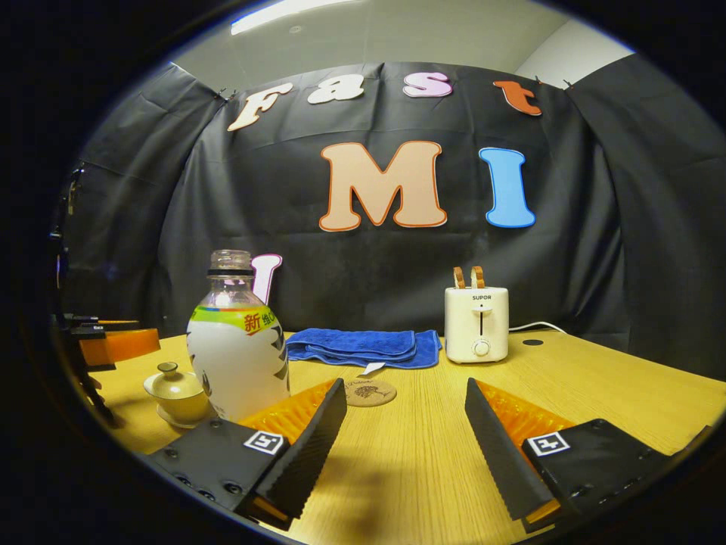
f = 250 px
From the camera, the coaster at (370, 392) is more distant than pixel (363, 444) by 13.3 centimetres.
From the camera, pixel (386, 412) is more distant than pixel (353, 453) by 8.9 centimetres.
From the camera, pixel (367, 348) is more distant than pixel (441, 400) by 22.7 centimetres.
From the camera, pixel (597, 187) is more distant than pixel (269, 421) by 36.4 centimetres.
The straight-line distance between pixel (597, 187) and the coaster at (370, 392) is 92.9 centimetres.
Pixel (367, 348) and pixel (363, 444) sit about 31.7 centimetres from each other.
